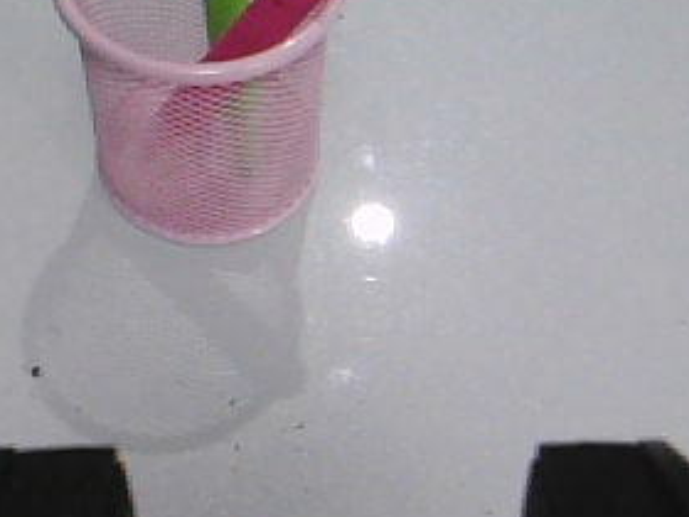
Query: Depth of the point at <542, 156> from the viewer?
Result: 45.3 centimetres
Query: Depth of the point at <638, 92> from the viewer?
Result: 47.1 centimetres
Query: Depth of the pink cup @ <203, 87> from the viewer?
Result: 34.6 centimetres
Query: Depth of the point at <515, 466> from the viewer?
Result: 39.0 centimetres
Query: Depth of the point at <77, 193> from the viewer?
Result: 43.2 centimetres
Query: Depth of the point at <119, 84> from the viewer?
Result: 35.3 centimetres
